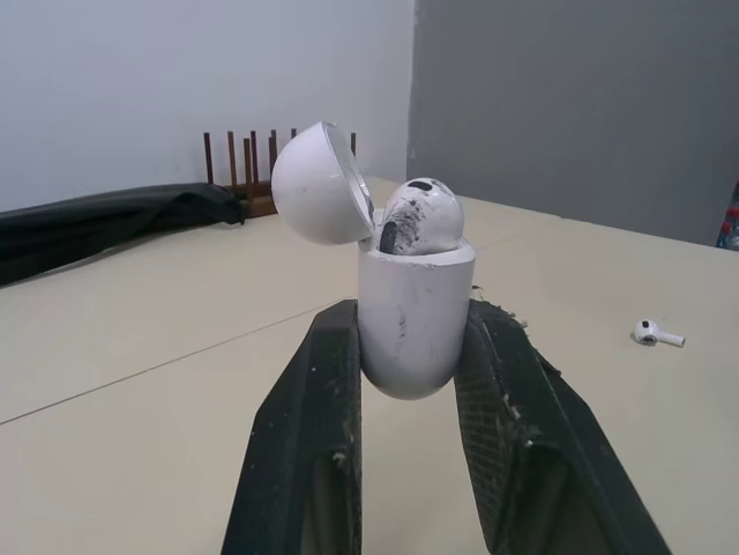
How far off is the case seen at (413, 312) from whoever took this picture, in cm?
7.6
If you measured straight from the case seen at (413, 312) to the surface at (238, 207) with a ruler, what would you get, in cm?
52.9
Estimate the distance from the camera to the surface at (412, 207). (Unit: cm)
7.7
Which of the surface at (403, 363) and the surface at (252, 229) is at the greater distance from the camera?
surface at (252, 229)
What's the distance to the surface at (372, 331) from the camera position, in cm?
8.1
